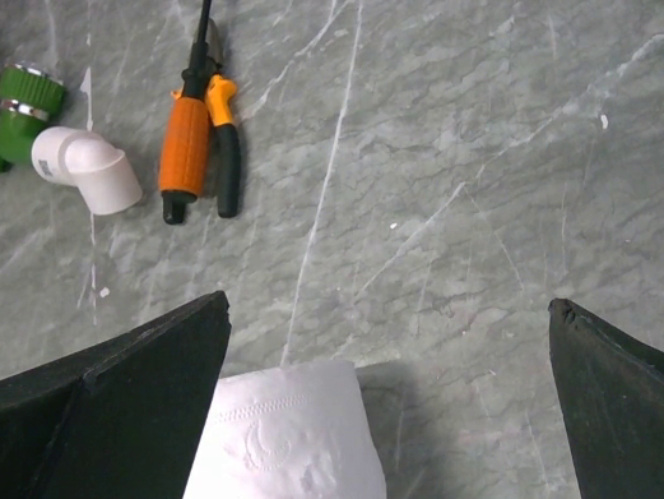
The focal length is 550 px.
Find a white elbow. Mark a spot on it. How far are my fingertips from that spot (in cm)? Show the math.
Where the fingertips would meet: at (383, 309), depth ≈ 14.9 cm
White elbow: at (78, 160), depth ≈ 33.8 cm
Forward = object depth - fingertip depth = 33.8 - 14.9 = 18.9 cm
Right of the fingertips ≈ -19.5 cm
Down from the fingertips ≈ -6.8 cm
Straight-line distance = √(forward² + right² + down²) = √(18.9² + (-19.5)² + (-6.8)²) = 28.0 cm
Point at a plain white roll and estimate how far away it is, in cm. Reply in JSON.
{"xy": [288, 488], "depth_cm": 20.7}
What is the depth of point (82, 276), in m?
0.37
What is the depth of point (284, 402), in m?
0.22
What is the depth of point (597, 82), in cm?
30.7
